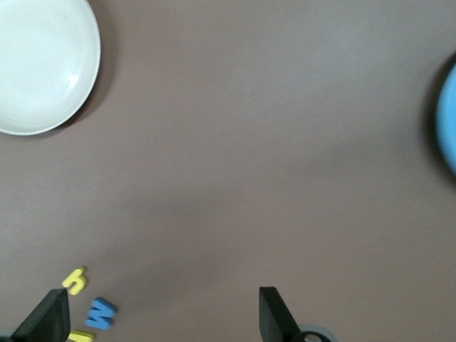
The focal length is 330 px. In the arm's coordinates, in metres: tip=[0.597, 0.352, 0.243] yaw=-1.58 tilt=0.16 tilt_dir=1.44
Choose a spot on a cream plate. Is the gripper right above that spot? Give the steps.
Cream plate: pixel (23, 47)
Going straight down, the gripper lands at: (206, 202)
Error right in the picture ≈ -0.227 m
Error up in the picture ≈ 0.196 m
Picture right, in the arm's axes = (cos(yaw), sin(yaw)) = (cos(-1.58), sin(-1.58)) = (-0.009, -1.000)
Picture up, in the arm's axes = (-sin(yaw), cos(yaw)) = (1.000, -0.009)
Move = error right × picture right + error up × picture up = -0.227 × (-0.009, -1.000) + 0.196 × (1.000, -0.009) = (0.198, 0.225) m
Goal = tip + move = (0.597, 0.352) + (0.198, 0.225) = (0.795, 0.577) m
Length of the move = √(0.198² + 0.225²) = 0.300 m
Lined up (within 0.02 m)? 0.300 ≥ 0.02, so no
